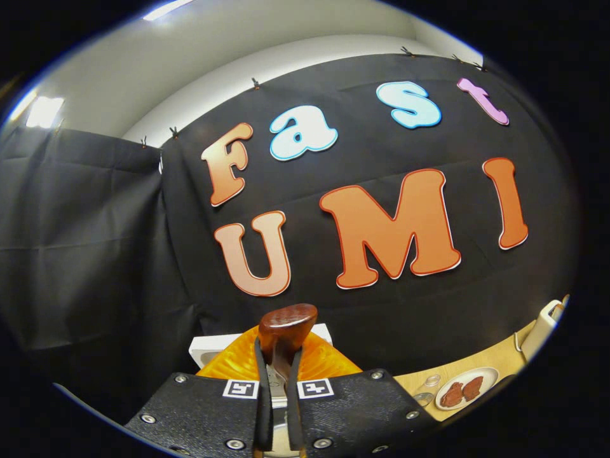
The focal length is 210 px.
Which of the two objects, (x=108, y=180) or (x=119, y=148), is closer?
(x=108, y=180)

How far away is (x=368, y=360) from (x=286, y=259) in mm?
486

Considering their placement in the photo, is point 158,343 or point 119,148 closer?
point 158,343

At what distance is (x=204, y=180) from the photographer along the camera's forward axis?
73.9 cm

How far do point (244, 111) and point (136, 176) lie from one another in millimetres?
607

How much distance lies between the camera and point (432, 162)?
474 millimetres

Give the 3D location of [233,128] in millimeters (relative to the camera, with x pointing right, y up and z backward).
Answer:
(-274, 465, -696)

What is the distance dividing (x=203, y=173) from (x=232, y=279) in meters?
0.507

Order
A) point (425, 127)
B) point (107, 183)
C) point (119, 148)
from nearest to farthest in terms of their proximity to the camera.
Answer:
point (425, 127) < point (107, 183) < point (119, 148)

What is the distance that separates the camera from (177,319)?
66.9cm

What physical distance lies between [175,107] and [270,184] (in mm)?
951

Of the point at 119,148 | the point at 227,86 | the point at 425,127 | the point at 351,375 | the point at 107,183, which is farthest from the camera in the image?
the point at 227,86

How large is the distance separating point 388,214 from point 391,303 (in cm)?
28.3

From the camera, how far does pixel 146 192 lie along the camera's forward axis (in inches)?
28.54

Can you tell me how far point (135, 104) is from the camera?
0.748 metres

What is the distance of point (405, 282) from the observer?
50.1cm

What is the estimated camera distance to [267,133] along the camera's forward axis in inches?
25.51

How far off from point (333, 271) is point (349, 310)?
14.7 centimetres

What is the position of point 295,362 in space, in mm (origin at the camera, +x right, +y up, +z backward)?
(-2, -73, -79)

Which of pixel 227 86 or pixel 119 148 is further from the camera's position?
pixel 227 86

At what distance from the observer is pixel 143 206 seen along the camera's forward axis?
2.288 feet

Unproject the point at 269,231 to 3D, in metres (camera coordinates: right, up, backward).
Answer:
(-0.109, -0.010, -0.628)

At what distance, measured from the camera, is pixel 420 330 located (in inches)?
18.61
